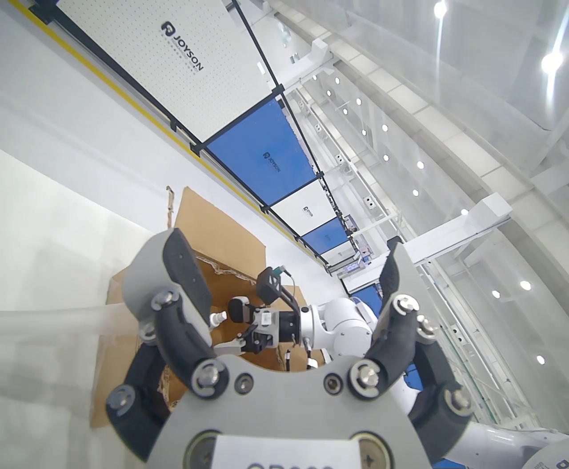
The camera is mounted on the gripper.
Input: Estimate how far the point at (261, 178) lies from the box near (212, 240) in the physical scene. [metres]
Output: about 2.62 m
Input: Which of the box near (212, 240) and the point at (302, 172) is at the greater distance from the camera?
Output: the point at (302, 172)
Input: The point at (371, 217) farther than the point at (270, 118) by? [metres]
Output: about 4.29 m
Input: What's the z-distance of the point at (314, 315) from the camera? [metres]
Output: about 0.38 m
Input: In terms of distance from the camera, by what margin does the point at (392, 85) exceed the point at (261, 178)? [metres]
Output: about 2.32 m
